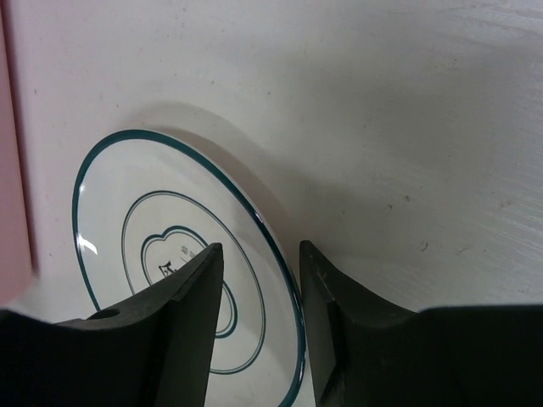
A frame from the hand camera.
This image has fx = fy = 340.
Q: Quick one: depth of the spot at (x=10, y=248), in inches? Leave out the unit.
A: 11.6
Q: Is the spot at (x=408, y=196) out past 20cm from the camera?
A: No.
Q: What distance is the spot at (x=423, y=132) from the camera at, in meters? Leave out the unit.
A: 0.113
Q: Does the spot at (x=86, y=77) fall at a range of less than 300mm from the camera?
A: Yes.
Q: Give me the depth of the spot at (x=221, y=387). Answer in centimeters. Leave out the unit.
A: 21.7
